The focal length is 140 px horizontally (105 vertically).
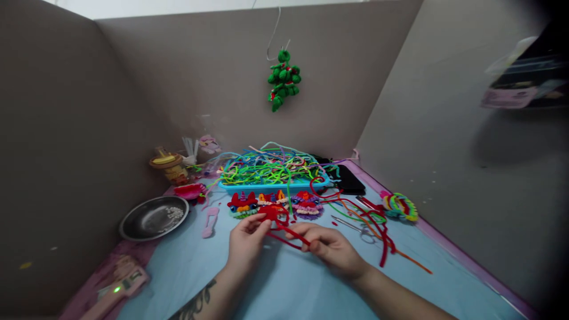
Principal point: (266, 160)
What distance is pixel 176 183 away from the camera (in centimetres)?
49.3

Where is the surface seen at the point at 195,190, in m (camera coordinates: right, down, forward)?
(-0.224, 0.126, 0.440)

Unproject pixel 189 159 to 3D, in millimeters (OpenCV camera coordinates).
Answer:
(-314, -4, 572)

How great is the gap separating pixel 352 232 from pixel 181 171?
548 millimetres

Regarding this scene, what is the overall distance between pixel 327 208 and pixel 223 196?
0.34 meters

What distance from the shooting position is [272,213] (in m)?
0.31

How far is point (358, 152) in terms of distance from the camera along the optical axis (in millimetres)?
581

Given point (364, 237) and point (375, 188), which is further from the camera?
point (375, 188)

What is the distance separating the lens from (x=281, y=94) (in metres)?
0.40

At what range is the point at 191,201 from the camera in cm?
44.0

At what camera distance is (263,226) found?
0.29 meters

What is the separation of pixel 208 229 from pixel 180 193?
0.17 metres

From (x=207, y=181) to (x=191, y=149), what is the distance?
196mm

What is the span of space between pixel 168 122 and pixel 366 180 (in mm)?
843

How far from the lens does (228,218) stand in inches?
15.72

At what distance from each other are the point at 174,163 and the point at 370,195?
643 mm

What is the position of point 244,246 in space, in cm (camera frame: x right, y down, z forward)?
(-3.9, 20.6, 25.0)

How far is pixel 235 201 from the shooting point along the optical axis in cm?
40.4

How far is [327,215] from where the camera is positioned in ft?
1.29
